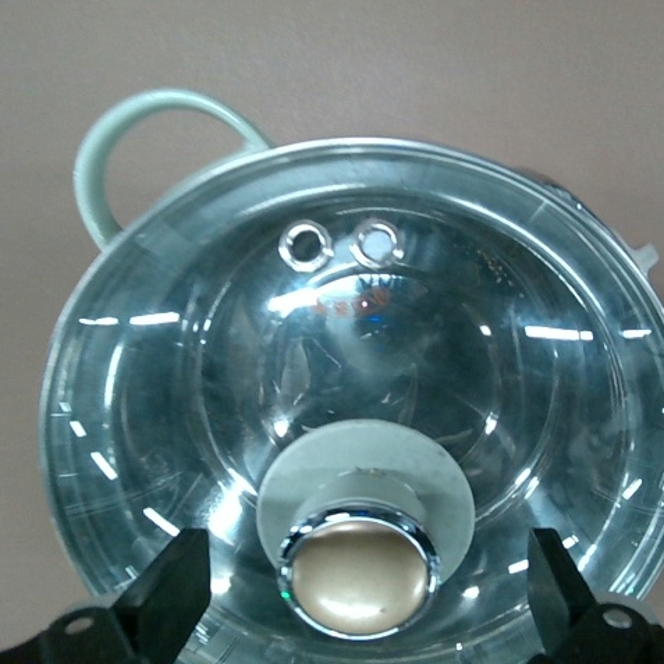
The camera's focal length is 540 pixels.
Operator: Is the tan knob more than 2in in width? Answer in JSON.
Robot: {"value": false}
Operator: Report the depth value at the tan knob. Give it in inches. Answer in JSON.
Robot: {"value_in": 5.7}
